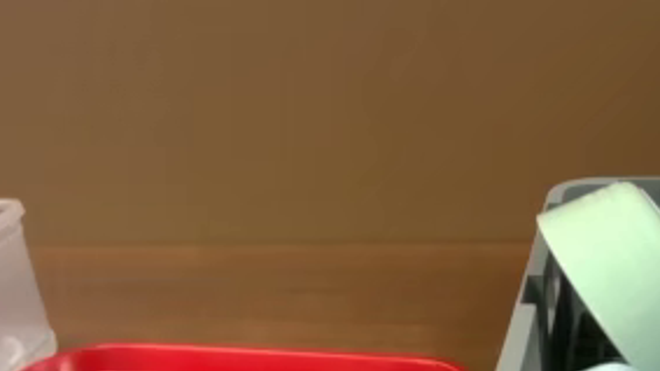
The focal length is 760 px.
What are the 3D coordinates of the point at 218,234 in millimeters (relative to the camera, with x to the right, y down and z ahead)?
(-95, 45, 708)

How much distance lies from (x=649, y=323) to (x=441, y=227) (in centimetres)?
35.3

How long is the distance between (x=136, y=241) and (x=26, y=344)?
0.202 metres

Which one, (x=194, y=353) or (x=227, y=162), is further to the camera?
(x=227, y=162)

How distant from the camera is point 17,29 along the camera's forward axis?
0.697 metres

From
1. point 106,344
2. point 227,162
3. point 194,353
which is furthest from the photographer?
point 227,162

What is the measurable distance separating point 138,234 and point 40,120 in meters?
0.125

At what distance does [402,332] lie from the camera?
0.508 metres

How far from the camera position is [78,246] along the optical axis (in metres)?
0.755

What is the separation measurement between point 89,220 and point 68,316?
14.7 cm

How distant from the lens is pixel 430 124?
611mm

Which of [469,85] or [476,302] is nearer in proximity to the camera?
[476,302]

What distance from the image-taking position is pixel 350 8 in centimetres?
60.1

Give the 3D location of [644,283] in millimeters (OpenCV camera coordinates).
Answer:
(129, 39, 291)

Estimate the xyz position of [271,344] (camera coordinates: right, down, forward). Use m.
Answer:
(-0.038, 0.108, 0.524)

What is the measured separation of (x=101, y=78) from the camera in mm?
689

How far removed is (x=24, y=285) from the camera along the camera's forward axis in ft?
1.770

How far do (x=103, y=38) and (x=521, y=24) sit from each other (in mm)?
339

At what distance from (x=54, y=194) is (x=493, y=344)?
1.475 ft

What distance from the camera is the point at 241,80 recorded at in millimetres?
650

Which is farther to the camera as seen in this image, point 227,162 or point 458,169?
point 227,162

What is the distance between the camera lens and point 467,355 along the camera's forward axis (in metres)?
0.464

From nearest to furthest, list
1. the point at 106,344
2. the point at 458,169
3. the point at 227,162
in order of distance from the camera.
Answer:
the point at 106,344 < the point at 458,169 < the point at 227,162
